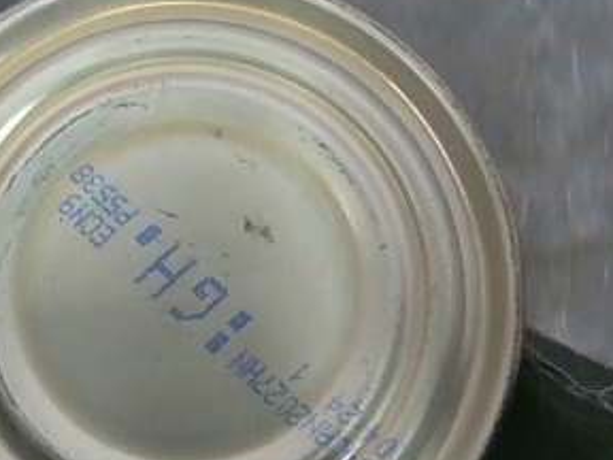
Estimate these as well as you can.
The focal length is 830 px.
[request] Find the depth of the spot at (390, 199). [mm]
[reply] Around 105 millimetres
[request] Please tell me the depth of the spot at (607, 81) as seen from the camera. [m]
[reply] Around 0.259 metres
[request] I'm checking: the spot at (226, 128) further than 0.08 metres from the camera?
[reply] Yes
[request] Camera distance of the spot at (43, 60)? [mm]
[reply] Around 99 millimetres
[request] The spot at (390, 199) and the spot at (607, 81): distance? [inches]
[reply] Around 7.0 inches
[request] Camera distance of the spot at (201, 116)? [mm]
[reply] Around 101 millimetres
